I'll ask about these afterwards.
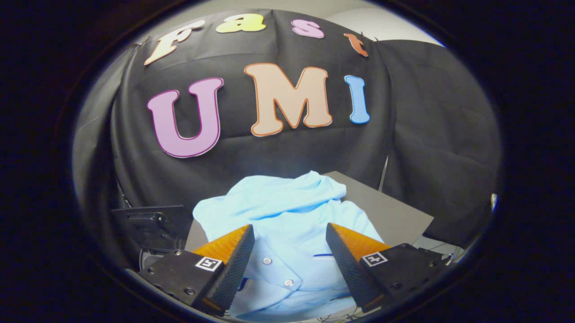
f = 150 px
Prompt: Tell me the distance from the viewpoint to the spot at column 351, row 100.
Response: Roughly 569 mm

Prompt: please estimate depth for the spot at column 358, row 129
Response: Roughly 636 mm

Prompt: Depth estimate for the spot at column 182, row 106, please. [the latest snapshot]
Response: Roughly 338 mm

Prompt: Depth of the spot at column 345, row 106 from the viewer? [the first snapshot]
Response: Roughly 565 mm

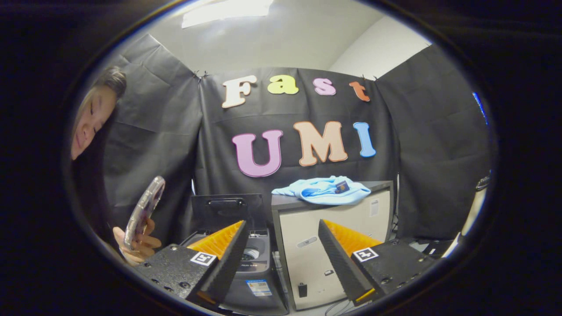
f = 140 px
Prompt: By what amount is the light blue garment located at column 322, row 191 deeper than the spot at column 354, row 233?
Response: Roughly 223 mm

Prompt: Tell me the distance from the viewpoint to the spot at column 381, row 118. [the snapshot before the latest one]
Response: Roughly 683 mm

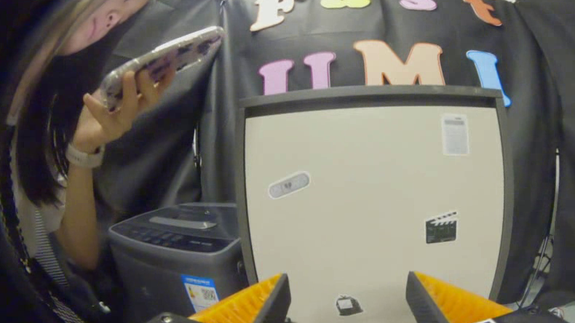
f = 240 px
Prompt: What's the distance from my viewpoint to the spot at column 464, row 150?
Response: Roughly 233 mm

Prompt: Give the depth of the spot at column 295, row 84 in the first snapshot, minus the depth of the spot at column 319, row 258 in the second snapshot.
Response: 138 mm

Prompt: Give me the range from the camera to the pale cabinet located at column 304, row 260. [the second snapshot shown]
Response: Roughly 303 mm

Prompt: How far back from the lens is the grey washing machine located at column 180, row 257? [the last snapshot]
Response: Roughly 332 mm

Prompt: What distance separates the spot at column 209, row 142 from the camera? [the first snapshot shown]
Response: Roughly 414 mm

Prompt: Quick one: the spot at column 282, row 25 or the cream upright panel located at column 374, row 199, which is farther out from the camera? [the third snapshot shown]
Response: The spot at column 282, row 25

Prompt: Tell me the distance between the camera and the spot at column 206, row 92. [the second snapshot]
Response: Roughly 813 mm

